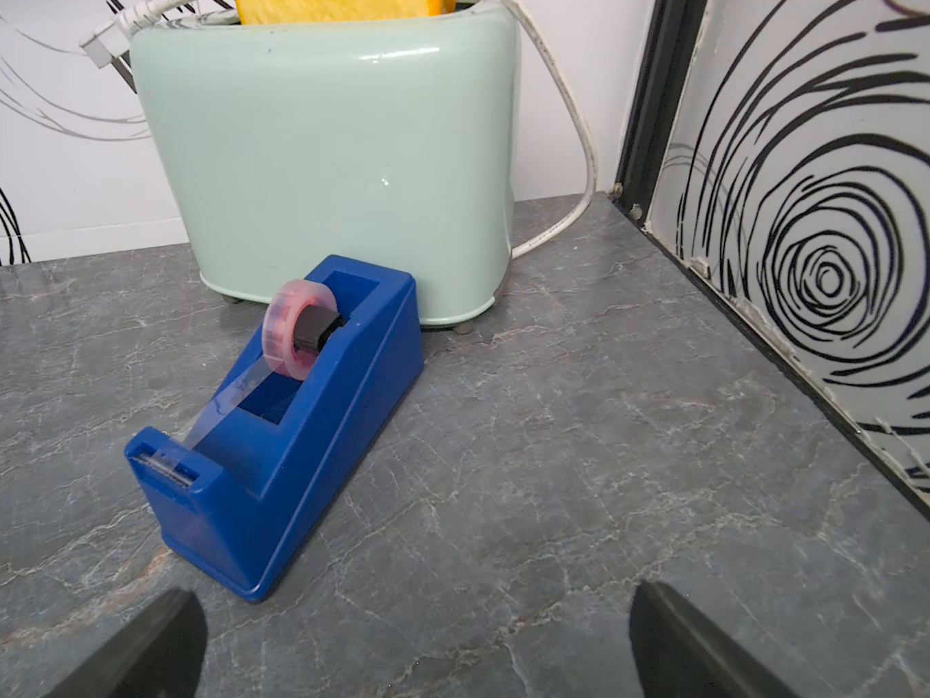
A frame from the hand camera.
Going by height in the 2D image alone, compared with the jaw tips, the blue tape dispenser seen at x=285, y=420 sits higher.
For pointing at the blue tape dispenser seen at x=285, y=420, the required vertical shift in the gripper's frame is down.
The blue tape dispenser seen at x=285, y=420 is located 11.9 centimetres from the end effector's fingertips.
